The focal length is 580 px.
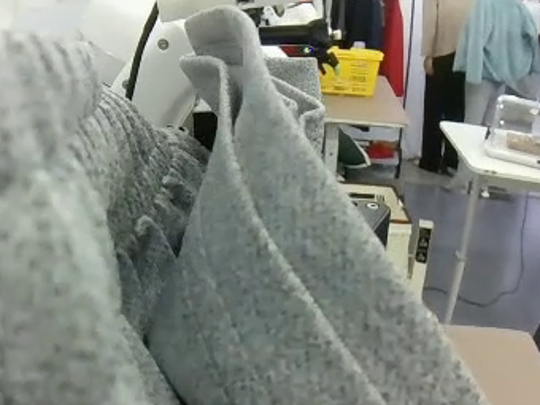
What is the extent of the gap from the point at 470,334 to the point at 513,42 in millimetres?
3144

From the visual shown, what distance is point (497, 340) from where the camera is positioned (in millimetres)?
816

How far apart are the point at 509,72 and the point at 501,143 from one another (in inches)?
75.83

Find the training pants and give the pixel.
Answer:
(175,353)

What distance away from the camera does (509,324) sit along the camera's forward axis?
2.405 m

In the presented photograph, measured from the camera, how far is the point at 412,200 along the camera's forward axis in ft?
12.388

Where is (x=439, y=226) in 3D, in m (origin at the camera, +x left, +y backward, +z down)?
(-1.025, -3.396, 0.127)

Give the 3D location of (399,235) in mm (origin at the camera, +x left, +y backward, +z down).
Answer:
(-442, -1935, 107)

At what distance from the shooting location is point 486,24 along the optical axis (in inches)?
134.98

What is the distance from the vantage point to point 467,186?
4009 millimetres

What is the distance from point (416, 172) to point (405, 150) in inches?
11.08

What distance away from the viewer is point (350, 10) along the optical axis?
3.782m

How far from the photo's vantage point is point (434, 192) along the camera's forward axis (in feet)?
12.827

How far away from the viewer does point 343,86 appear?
2.505 metres
